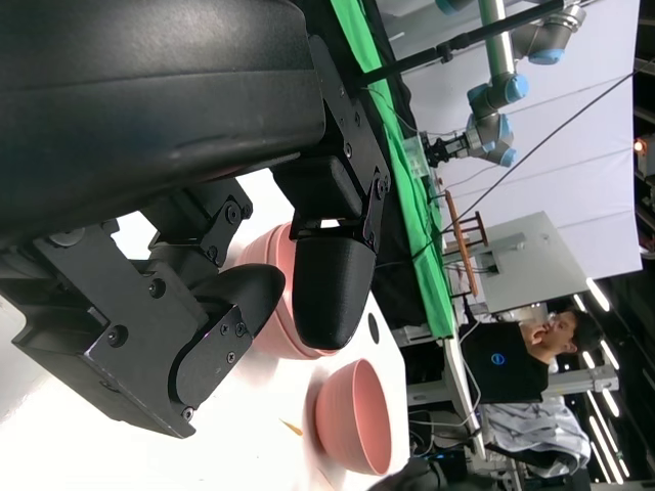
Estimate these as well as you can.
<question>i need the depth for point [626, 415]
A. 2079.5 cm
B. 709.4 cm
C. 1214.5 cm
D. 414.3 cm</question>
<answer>D</answer>
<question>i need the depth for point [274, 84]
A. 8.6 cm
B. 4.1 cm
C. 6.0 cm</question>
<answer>A</answer>
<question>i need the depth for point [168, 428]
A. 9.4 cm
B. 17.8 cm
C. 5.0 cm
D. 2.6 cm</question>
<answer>A</answer>
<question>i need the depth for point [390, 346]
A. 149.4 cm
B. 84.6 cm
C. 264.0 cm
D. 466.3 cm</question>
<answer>B</answer>
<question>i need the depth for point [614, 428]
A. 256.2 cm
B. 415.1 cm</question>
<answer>B</answer>
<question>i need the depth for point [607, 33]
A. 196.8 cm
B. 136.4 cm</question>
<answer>A</answer>
